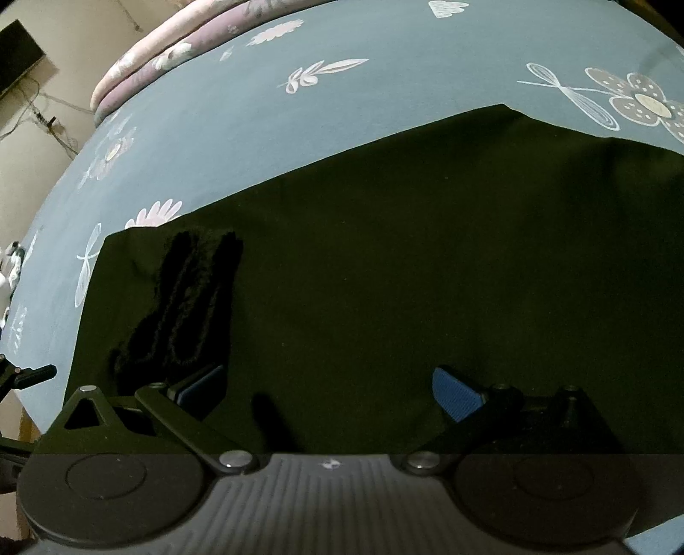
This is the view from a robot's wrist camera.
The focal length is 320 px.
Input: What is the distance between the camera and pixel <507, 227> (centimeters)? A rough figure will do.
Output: 15 centimeters.
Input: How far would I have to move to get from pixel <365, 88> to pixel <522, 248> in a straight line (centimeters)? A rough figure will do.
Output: 24 centimeters.
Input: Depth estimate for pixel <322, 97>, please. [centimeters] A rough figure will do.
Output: 30 centimeters.
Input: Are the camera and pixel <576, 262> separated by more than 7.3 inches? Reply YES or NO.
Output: NO.
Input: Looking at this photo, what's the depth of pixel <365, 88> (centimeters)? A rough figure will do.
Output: 28 centimeters.
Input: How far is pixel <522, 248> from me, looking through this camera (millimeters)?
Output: 141 millimeters.
